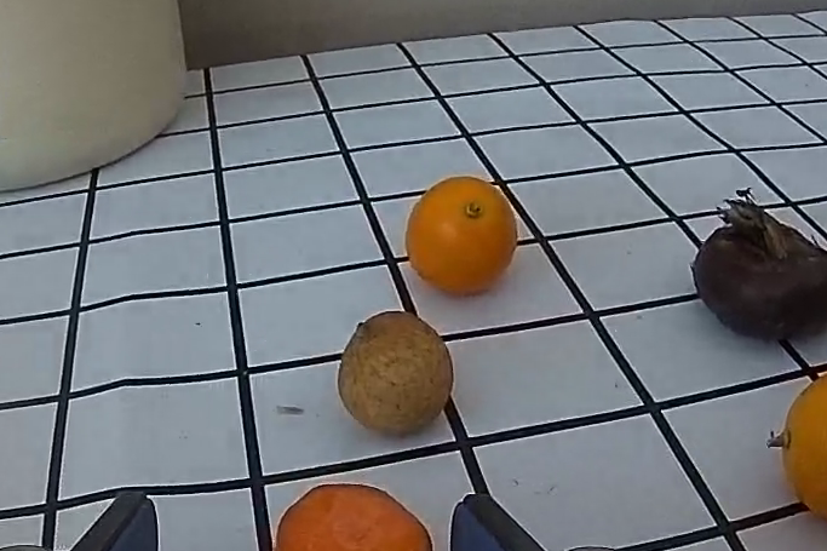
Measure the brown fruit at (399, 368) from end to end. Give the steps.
True span ≈ 2.6 cm
Edges: (368, 426), (424, 323)
Apparent span = √((424 − 368)² + (426 − 323)²) = 117 px
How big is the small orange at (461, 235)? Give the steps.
True span ≈ 3.2 cm
Edges: (461, 177), (461, 294)
Apparent span = 294 − 177 = 117 px
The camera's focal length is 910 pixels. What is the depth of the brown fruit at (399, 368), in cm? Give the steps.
Distance from the camera = focal length × true span ÷ apparent span = 910 × 2.6 ÷ 117 = 20.2 cm
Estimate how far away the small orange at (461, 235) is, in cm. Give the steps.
Distance from the camera = focal length × true span ÷ apparent span = 910 × 3.2 ÷ 117 = 24.9 cm
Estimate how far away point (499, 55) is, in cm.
41.2
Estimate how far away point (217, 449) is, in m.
0.211
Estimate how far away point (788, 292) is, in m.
0.210
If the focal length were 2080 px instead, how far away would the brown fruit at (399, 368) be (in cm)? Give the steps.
Distance from the camera = focal length × true span ÷ apparent span = 2080 × 2.6 ÷ 117 = 46.2 cm
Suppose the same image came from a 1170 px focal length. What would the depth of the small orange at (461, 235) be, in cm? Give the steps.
Distance from the camera = focal length × true span ÷ apparent span = 1170 × 3.2 ÷ 117 = 32.0 cm
